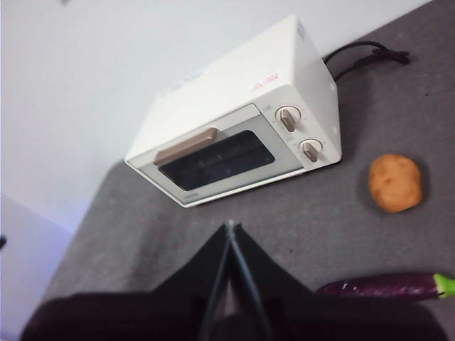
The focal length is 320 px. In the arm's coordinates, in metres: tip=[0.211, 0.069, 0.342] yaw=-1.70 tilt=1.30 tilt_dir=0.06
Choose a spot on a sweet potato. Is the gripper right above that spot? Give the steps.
Sweet potato: pixel (395, 184)
Spot straight below the gripper: below the picture
Offset right in the picture ~ 0.082 m
Offset up in the picture ~ 0.223 m
Picture right, in the arm's axes = (cos(yaw), sin(yaw)) = (cos(-1.70), sin(-1.70)) = (-0.129, -0.992)
Picture up, in the arm's axes = (-sin(yaw), cos(yaw)) = (0.992, -0.129)
Move = offset right * picture right + offset up * picture up = 0.082 * (-0.129, -0.992) + 0.223 * (0.992, -0.129) = (0.211, -0.110) m
New position = tip + move = (0.211, 0.069) + (0.211, -0.110) = (0.422, -0.041) m
Distance to move = sqrt(0.211**2 + (-0.110)**2) = 0.238 m
Lined up (within 0.02 m)? 0.238 >= 0.02, so no
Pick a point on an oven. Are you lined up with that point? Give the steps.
Oven: pixel (238, 131)
Spot straight below the gripper: below the picture
Offset right in the picture ~ -0.090 m
Offset up in the picture ~ 0.347 m
Picture right, in the arm's axes = (cos(yaw), sin(yaw)) = (cos(-1.70), sin(-1.70)) = (-0.129, -0.992)
Picture up, in the arm's axes = (-sin(yaw), cos(yaw)) = (0.992, -0.129)
Move = offset right * picture right + offset up * picture up = -0.090 * (-0.129, -0.992) + 0.347 * (0.992, -0.129) = (0.356, 0.045) m
New position = tip + move = (0.211, 0.069) + (0.356, 0.045) = (0.567, 0.114) m
Distance to move = sqrt(0.356**2 + 0.045**2) = 0.359 m
Lined up (within 0.02 m)? 0.359 >= 0.02, so no
